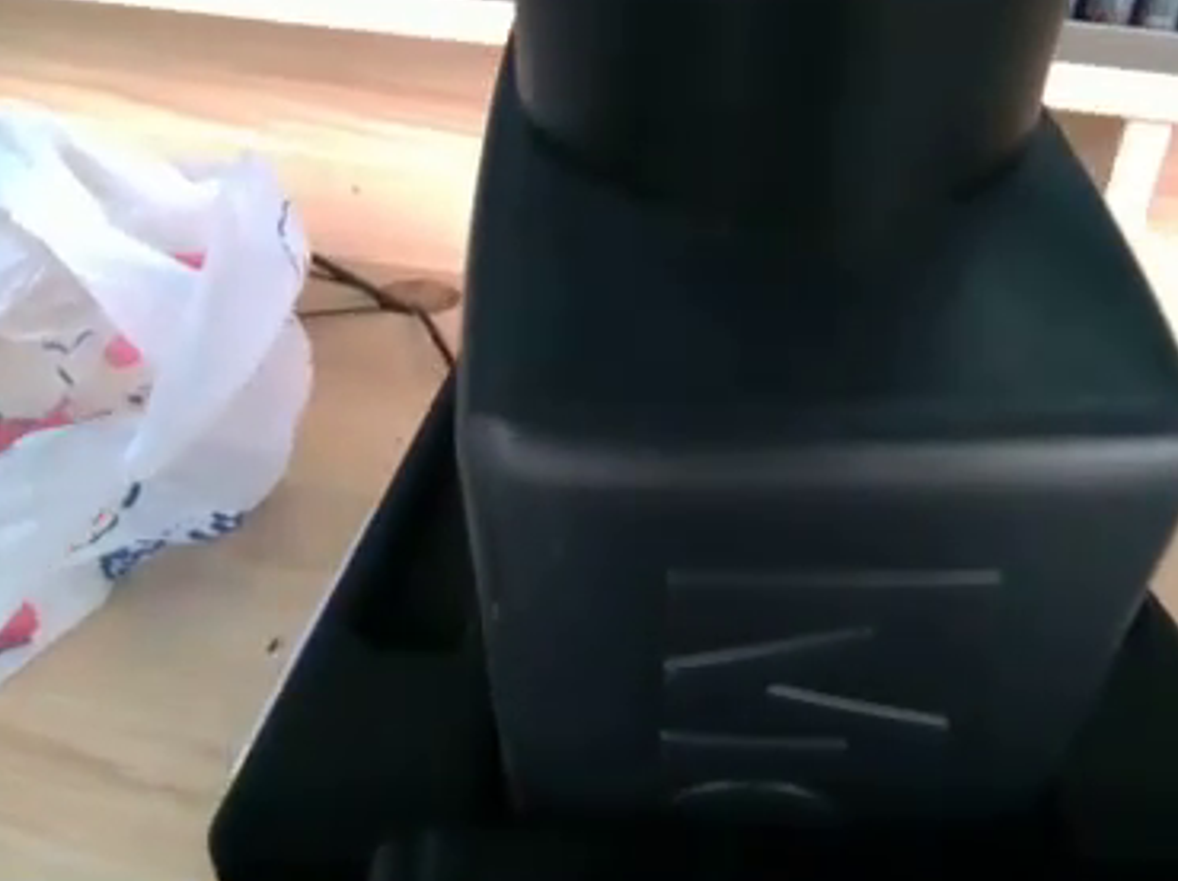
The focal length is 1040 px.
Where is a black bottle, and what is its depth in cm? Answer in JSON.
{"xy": [831, 406], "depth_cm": 5.1}
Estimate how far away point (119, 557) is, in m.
0.350
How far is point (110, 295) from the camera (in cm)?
41.7
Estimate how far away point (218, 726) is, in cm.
30.8
